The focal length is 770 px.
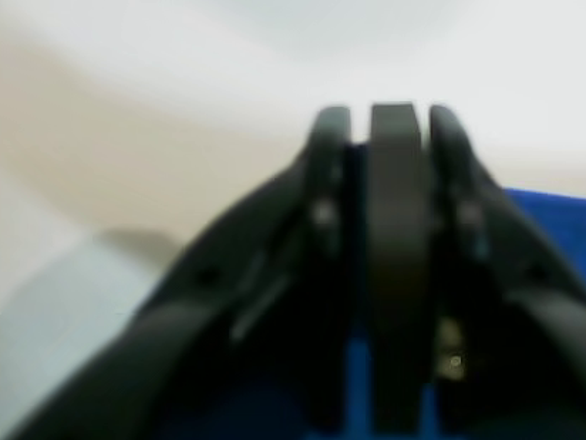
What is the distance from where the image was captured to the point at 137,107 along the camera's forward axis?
202mm

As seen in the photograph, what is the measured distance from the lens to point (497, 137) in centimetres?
20.9

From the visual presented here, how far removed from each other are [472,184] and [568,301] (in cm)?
2.5

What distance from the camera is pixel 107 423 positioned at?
0.220 ft

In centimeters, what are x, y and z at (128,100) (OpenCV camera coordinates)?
(-4.1, -3.1, 20.2)

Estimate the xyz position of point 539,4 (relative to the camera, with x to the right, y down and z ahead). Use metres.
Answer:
(0.073, -0.063, 0.219)

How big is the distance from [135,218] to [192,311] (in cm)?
11.9

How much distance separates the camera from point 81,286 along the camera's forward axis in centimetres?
19.3

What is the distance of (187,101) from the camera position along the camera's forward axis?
203 mm

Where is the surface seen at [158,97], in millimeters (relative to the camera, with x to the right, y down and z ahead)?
(-34, -32, 203)

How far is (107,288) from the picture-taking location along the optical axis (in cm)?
19.3

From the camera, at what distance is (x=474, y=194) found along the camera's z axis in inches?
3.82

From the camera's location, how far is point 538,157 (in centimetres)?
21.0

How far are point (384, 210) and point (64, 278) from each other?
0.115 metres

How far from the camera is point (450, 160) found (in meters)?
0.106
